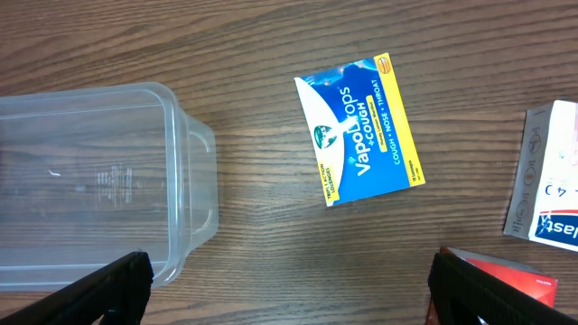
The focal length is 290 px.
Q: Check whether the container located at (109,163) lies right of the TCP. (Y/N)
A: N.
Q: camera to the container located at (109,163) distance pls
In inches, please. A rough figure will do.
A: Roughly 12 inches.
